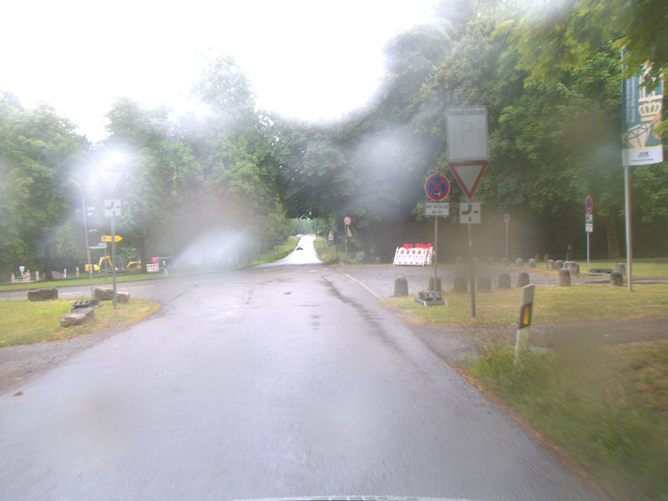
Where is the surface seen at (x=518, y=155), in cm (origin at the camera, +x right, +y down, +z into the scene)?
(1248, -614, 4557)

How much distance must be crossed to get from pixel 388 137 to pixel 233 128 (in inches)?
546

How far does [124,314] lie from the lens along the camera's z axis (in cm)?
1547

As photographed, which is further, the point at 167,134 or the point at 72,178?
the point at 167,134

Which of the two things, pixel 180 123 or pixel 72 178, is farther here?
pixel 180 123

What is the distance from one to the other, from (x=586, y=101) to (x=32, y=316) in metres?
29.4

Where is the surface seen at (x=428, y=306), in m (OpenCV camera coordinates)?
(2.14, 1.22, 15.30)

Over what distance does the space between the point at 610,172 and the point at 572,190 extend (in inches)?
269

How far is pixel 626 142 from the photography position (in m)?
18.2

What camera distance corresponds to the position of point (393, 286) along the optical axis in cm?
2181

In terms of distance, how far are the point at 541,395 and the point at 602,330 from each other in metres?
5.47

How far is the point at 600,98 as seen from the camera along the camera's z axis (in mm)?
37030

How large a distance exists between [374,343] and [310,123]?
41.9 m

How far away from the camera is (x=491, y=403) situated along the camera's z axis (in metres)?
6.85

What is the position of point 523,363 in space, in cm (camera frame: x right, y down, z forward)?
(202, 116, 724)

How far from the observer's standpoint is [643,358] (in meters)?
9.23

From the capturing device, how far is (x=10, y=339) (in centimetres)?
1308

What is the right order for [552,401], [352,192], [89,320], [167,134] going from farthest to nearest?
1. [167,134]
2. [352,192]
3. [89,320]
4. [552,401]

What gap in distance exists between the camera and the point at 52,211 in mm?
45765

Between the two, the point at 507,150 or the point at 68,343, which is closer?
the point at 68,343

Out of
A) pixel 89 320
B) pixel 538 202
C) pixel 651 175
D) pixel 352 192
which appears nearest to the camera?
pixel 89 320

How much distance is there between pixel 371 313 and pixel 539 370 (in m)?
7.53

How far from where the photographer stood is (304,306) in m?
16.0
